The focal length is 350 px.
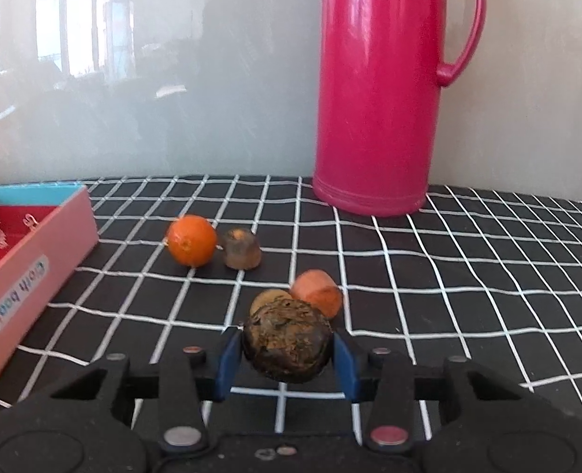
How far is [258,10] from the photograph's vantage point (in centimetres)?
36.9

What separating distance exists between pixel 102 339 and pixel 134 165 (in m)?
0.346

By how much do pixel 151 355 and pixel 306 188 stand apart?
0.891 feet

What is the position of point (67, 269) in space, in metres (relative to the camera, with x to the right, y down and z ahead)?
(-0.186, 0.025, 0.248)

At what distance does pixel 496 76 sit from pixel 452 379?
463 mm

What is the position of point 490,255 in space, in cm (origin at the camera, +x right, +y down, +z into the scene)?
(18.9, 1.7, 29.5)

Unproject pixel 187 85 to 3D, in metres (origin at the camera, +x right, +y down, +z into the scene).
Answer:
(-0.137, -0.201, 0.421)

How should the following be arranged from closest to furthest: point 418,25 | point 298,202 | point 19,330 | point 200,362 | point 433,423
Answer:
point 200,362
point 433,423
point 19,330
point 418,25
point 298,202

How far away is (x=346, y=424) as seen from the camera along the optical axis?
0.158 m

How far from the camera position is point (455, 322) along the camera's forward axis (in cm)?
22.2

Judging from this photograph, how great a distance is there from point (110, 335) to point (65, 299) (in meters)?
0.063

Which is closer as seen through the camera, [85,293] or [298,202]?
[85,293]

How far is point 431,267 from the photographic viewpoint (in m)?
0.278

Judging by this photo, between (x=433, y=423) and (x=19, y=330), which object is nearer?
(x=433, y=423)

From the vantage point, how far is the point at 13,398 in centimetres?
14.6

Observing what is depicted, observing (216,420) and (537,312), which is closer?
(216,420)

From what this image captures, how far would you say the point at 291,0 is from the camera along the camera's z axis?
36.1 cm

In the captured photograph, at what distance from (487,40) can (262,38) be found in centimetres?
29.5

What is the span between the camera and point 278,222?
337mm

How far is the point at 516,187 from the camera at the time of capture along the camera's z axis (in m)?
0.451

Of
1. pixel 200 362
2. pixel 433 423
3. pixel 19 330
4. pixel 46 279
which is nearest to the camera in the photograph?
pixel 200 362

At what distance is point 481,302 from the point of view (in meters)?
0.238
